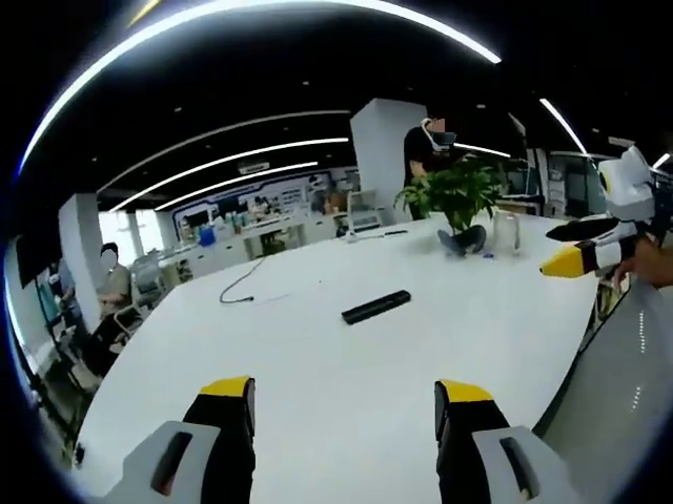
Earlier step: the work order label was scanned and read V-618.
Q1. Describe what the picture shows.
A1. A wide-angle view from between two yellow-tipped gripper fingers shows a white table with a slim black object and a leafy green plant on it, in an office with people in the background.

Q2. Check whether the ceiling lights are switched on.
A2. Yes, the ceiling lights are on.

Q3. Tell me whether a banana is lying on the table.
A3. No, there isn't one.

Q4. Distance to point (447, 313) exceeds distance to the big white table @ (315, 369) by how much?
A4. Depth difference is 2.8in.

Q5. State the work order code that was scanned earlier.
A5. The scanned work order code was V-618.

